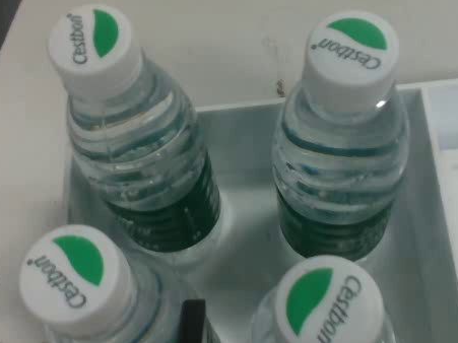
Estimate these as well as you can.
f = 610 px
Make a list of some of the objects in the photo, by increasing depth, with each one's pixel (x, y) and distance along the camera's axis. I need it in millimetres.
clear plastic water bottle: [340, 147], 237 mm
clear plastic water bottle: [135, 135], 249 mm

